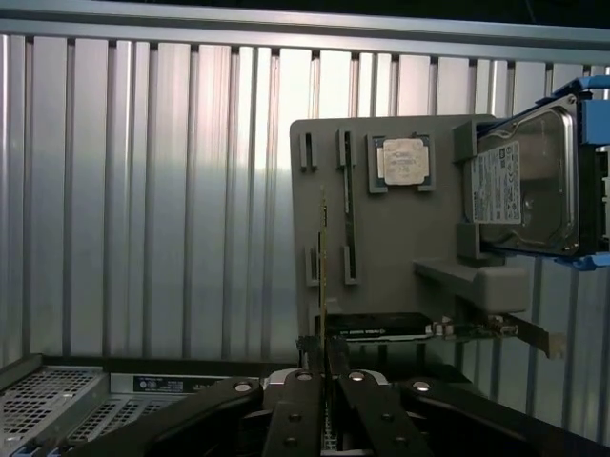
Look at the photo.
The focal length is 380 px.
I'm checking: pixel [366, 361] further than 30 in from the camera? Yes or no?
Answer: No.
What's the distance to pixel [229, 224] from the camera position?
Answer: Looks like 371 mm.
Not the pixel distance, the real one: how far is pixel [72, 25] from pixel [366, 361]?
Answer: I'd say 442 mm.
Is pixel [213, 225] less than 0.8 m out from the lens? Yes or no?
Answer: Yes.
